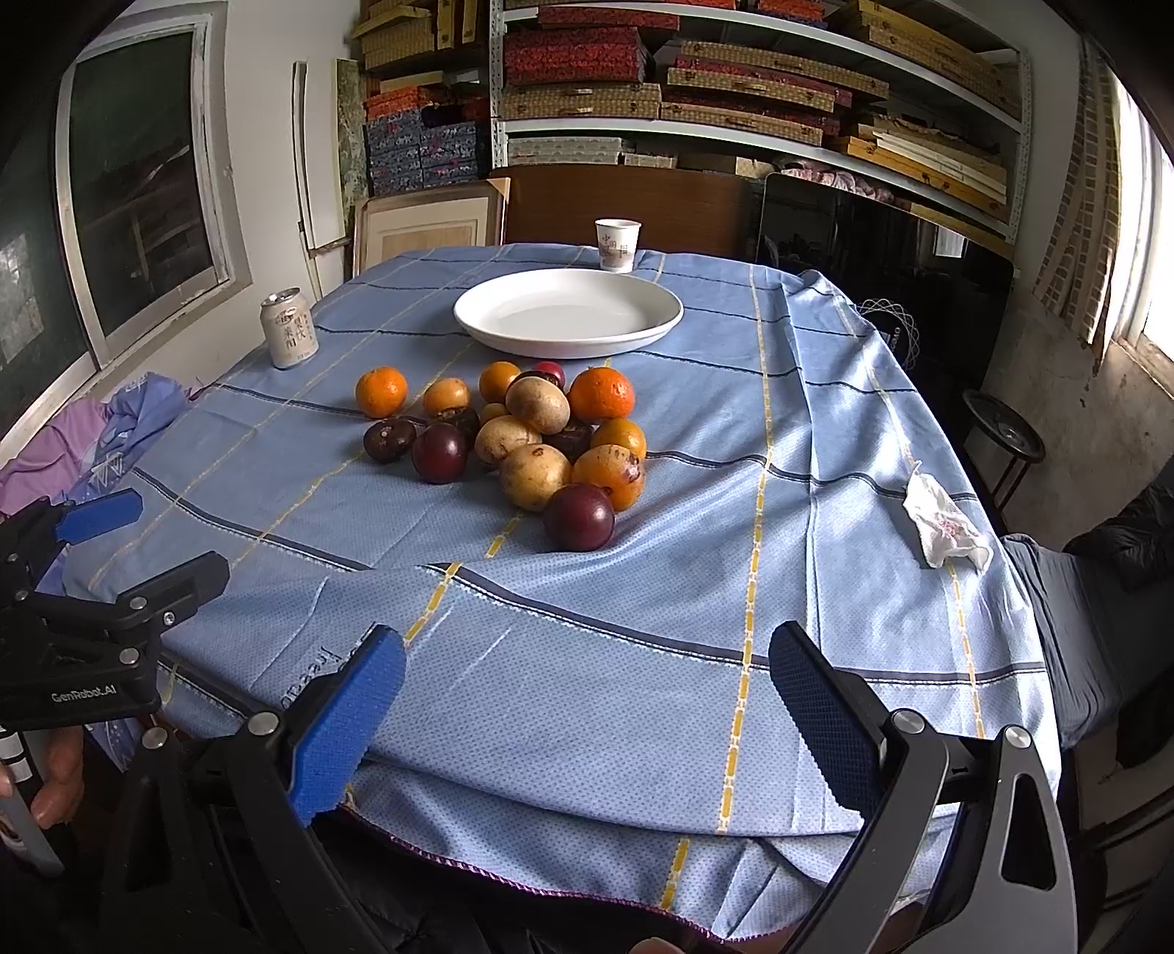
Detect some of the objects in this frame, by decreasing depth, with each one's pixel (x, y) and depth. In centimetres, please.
- wooden picture frame: [474, 213], 130.6 cm
- white paper cup: [617, 238], 62.3 cm
- white oval plate: [552, 313], 51.4 cm
- white beverage can: [289, 332], 41.9 cm
- brown potato: [501, 435], 28.8 cm
- brown potato: [535, 401], 28.3 cm
- brown potato: [530, 475], 26.7 cm
- crumpled white tissue: [945, 531], 25.4 cm

